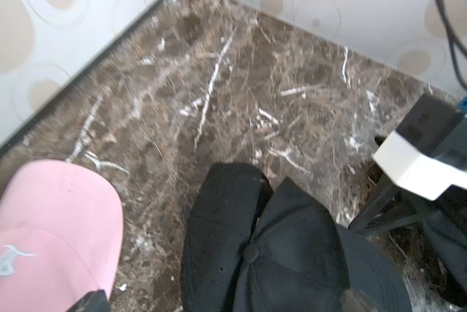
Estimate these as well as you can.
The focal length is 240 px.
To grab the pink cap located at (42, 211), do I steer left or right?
left

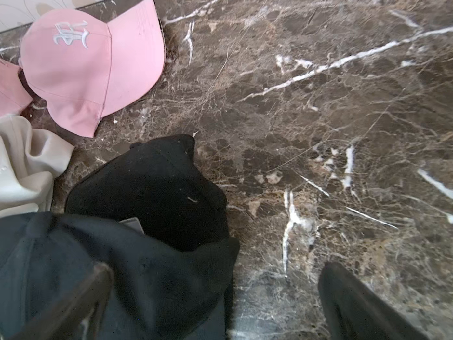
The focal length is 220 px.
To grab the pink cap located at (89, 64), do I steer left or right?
left

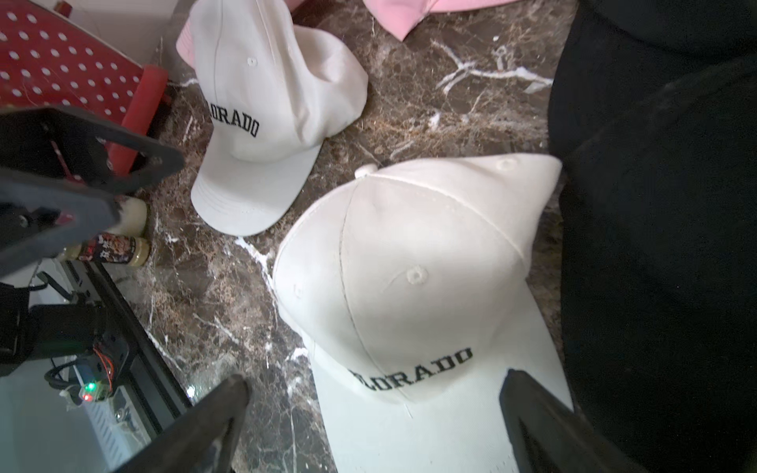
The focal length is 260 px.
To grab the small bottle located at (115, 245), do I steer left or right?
left

